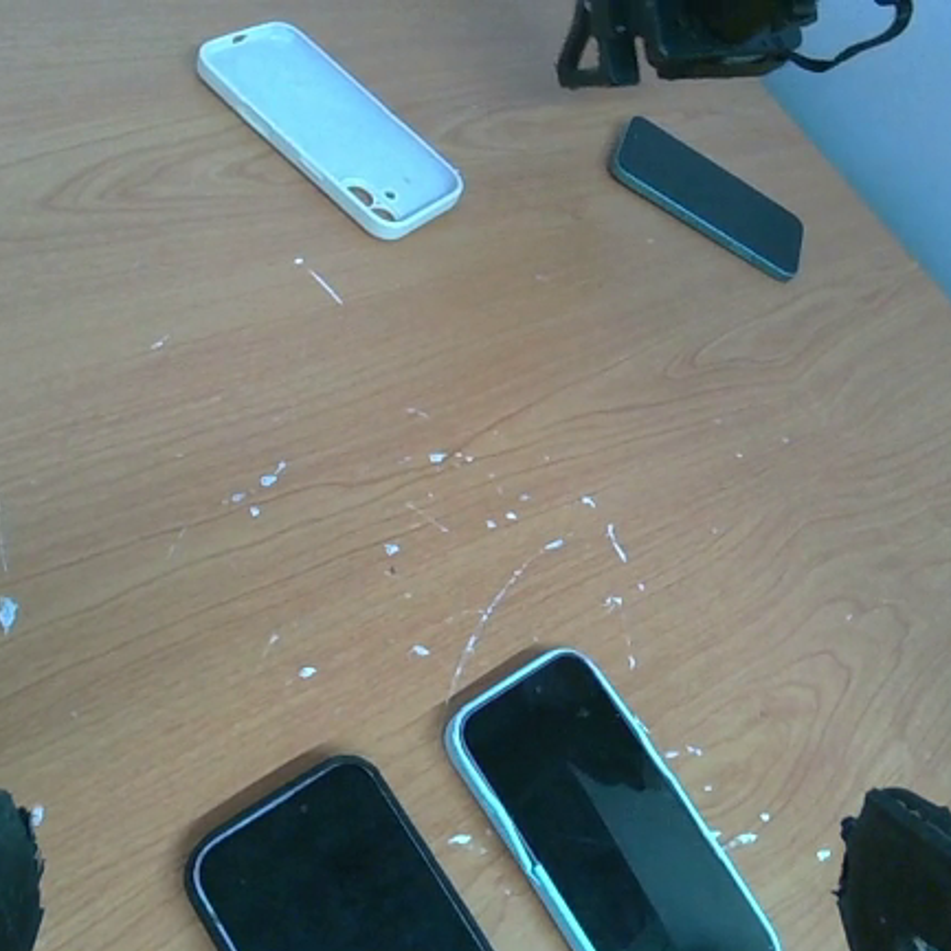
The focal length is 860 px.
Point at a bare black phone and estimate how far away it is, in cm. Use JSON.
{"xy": [651, 163], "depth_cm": 56.8}
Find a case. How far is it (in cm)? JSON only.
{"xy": [275, 77], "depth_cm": 47.5}
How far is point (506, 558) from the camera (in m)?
0.388
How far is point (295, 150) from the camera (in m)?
0.450
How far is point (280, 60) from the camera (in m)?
0.482
